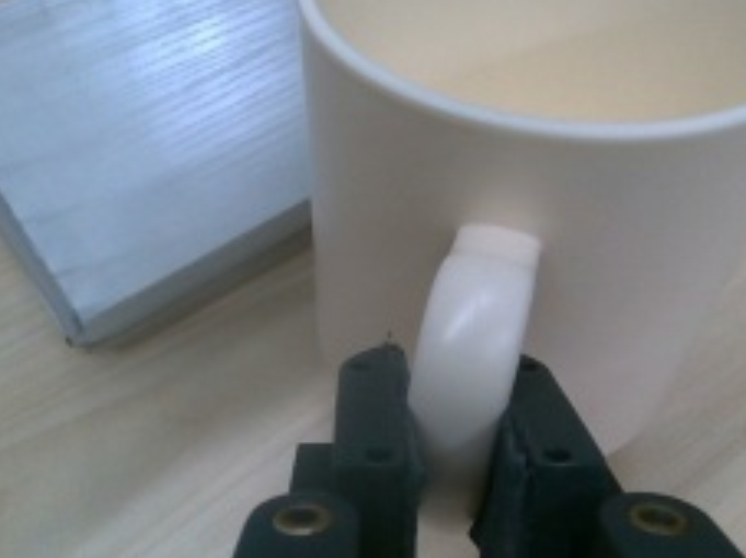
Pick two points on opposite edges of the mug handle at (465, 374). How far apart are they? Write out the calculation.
True size ≈ 1.2 cm
Edge pixels: (415, 362), (511, 386)
Apparent size = √((511 − 415)² + (386 − 362)²) = 99 px
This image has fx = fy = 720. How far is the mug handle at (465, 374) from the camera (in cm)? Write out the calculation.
Depth = focal length × true size / apparent size = 720 × 1.2 / 99 = 8.7 cm
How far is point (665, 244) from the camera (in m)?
0.10
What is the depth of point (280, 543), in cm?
6.9
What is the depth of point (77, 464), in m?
0.19
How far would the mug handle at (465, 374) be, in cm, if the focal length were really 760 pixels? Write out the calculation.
Depth = focal length × true size / apparent size = 760 × 1.2 / 99 = 9.2 cm
